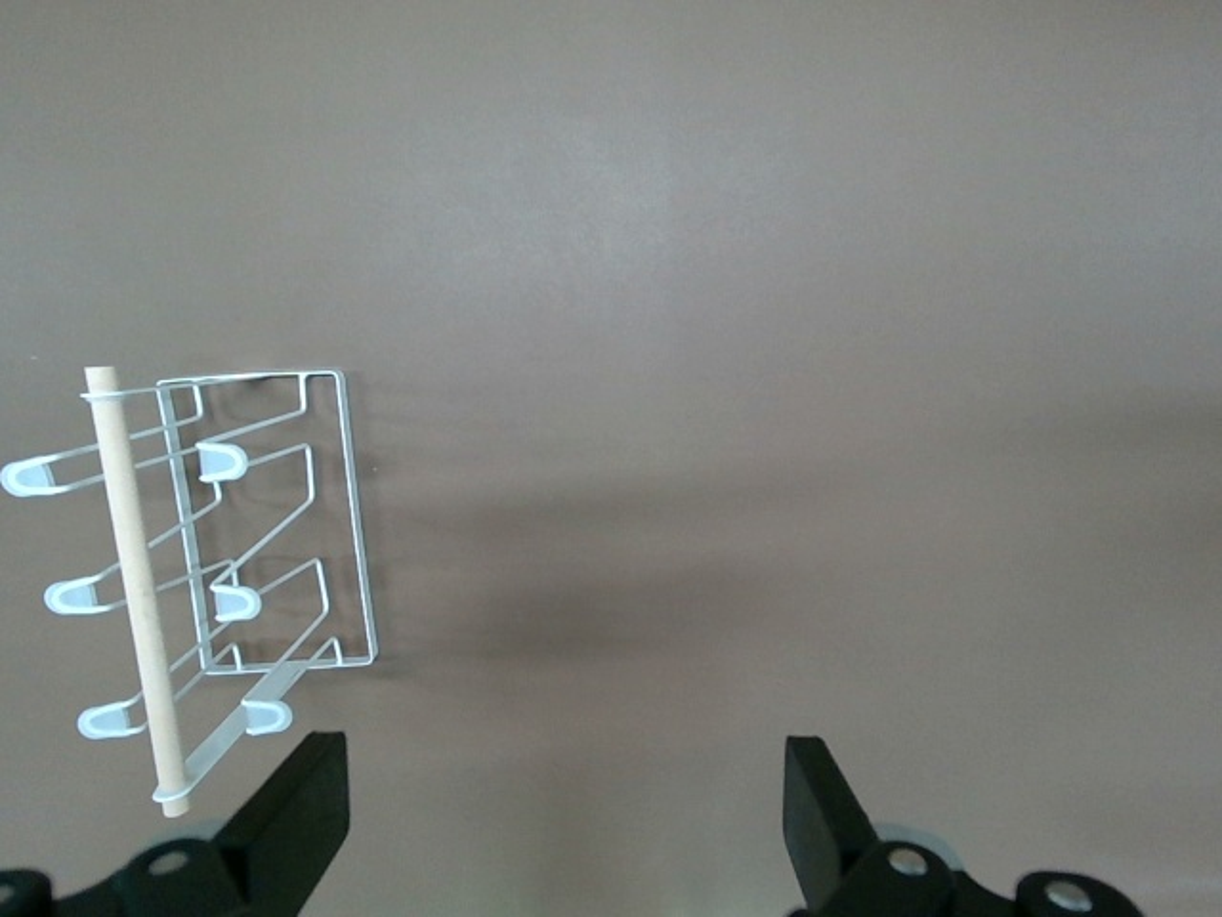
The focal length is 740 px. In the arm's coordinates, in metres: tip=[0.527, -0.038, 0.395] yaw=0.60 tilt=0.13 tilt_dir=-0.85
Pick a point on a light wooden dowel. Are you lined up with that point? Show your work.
Light wooden dowel: pixel (100, 377)
Where the gripper would land: (595, 439)
Offset right in the picture ≈ -0.243 m
Offset up in the picture ≈ 0.066 m
Picture right, in the arm's axes = (cos(yaw), sin(yaw)) = (cos(0.60), sin(0.60)) = (0.825, 0.565)
Picture up, in the arm's axes = (-sin(yaw), cos(yaw)) = (-0.565, 0.825)
Move = offset right × picture right + offset up × picture up = -0.243 × (0.825, 0.565) + 0.066 × (-0.565, 0.825) = (-0.238, -0.083) m
New position = tip + move = (0.527, -0.038) + (-0.238, -0.083) = (0.289, -0.121) m
Distance to move = √((-0.238)² + (-0.083)²) = 0.252 m
Lined up (within 0.02 m)? 0.252 ≥ 0.02, so no
